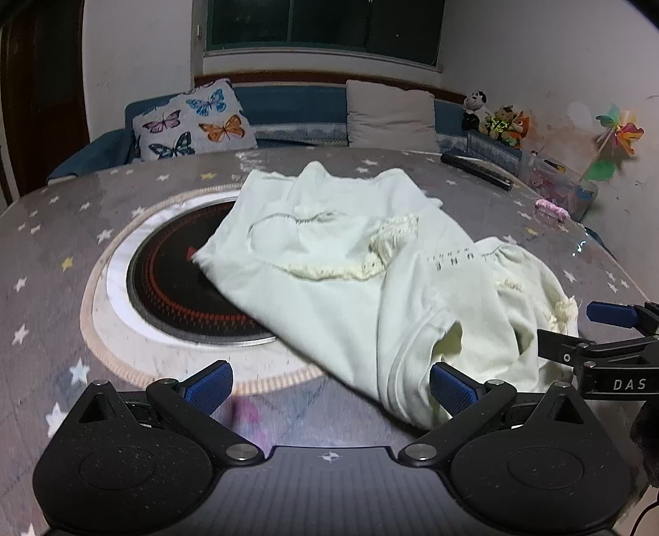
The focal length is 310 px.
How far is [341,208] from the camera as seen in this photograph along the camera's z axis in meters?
0.354

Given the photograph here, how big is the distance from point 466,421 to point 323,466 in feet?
0.134

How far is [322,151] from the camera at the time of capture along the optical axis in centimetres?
54.1

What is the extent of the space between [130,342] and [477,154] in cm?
216.8

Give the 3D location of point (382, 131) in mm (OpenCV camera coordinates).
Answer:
(293, -927, 1612)

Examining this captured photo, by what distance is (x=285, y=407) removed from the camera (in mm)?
168

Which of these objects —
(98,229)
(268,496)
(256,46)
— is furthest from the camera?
(256,46)

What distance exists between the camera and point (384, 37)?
6.530 ft

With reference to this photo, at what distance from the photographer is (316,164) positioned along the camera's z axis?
0.395 meters

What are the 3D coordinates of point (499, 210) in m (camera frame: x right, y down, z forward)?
(0.266, -0.125, 0.422)

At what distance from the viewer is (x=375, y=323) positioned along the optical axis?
217 mm

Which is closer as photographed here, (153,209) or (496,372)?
(496,372)

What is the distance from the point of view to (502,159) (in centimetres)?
154.8

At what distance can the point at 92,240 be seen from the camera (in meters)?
0.278

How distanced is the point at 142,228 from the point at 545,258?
0.503 metres

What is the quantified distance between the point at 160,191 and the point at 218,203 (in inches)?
4.45

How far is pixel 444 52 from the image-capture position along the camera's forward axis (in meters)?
2.029

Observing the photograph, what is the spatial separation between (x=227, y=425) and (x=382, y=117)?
184.7 centimetres

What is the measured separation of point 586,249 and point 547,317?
321 millimetres

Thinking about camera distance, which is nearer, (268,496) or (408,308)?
(268,496)

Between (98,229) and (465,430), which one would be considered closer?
(465,430)

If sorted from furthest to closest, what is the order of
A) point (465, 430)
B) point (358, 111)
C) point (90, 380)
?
point (358, 111) → point (90, 380) → point (465, 430)

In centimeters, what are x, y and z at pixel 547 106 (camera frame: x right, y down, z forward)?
(130.3, -110.3, 125.3)
